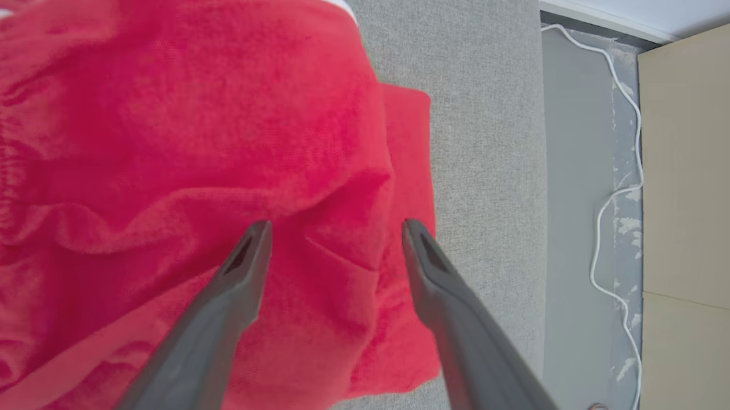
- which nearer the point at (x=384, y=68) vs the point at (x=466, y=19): point at (x=384, y=68)
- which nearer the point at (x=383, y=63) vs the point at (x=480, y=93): point at (x=383, y=63)
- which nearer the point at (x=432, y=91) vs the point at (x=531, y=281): point at (x=432, y=91)
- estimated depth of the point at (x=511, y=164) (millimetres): 235
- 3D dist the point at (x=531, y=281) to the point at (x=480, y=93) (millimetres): 137
